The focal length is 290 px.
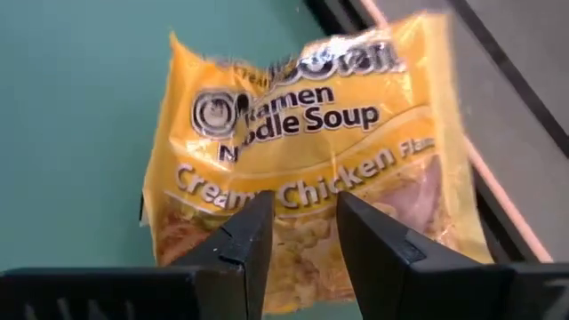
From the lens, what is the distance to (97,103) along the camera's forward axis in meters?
0.132

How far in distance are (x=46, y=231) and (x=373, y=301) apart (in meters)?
0.132

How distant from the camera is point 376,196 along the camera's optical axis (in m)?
0.105

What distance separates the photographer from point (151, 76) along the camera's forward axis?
137 millimetres

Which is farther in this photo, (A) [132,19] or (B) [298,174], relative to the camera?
(A) [132,19]

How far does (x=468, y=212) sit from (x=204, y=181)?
10.2 cm

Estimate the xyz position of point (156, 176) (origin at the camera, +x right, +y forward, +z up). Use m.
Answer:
(-0.047, 0.106, -0.006)

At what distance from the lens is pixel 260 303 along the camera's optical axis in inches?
3.08

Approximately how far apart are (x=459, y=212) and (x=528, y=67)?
3.147 ft

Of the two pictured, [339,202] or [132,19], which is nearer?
[339,202]

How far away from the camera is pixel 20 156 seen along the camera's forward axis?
0.409 ft

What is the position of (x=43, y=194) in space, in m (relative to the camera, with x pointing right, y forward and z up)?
(-0.104, 0.123, -0.015)

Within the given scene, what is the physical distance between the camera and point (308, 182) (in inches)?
4.10

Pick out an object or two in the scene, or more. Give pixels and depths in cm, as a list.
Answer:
- yellow Creamy Chicken Maruchan packet [302, 133]: 10.6 cm

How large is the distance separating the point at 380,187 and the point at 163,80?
11.0 cm

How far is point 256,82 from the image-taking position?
0.120 meters

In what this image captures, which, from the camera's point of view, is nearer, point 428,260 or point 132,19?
point 428,260

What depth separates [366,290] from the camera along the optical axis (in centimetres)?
8.1
